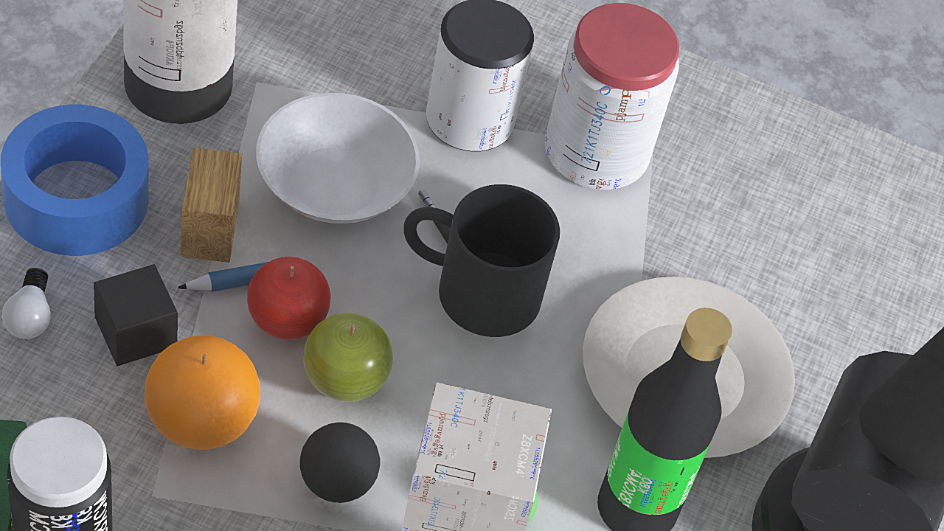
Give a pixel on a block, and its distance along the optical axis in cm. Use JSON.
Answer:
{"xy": [211, 205], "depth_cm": 151.1}

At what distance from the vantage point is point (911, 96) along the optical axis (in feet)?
9.496

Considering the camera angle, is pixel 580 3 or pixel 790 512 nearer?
pixel 790 512

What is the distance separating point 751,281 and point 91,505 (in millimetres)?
580

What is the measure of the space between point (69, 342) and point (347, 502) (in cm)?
24.2

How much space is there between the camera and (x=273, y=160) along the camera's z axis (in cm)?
159.6

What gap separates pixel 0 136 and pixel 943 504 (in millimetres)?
1626

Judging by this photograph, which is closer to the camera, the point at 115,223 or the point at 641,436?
the point at 641,436

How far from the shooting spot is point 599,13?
1.573m

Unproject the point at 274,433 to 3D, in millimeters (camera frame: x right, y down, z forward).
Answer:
(-143, 122, 1471)

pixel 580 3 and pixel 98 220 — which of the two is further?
pixel 580 3

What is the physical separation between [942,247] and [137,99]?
0.666m

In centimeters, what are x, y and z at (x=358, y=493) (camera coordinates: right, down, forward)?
(-8.0, 15.9, 141.6)

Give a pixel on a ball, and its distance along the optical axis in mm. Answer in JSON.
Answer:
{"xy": [339, 462], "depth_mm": 1402}

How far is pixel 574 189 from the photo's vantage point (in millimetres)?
1644

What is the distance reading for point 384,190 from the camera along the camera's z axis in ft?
5.268

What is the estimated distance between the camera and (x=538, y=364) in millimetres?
1537

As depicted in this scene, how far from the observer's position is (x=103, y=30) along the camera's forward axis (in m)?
2.767

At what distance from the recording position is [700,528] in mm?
1471
